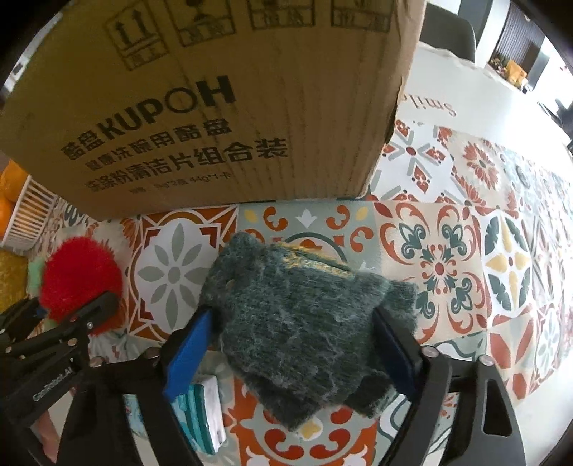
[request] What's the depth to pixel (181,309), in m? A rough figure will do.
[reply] 0.13 m
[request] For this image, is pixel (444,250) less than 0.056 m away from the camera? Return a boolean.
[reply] False
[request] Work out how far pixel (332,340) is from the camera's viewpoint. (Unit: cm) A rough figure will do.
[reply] 9 cm
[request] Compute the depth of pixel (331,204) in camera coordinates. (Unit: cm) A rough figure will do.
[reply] 15 cm
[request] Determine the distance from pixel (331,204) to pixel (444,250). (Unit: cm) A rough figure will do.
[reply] 9 cm
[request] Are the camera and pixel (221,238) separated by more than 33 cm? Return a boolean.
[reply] False
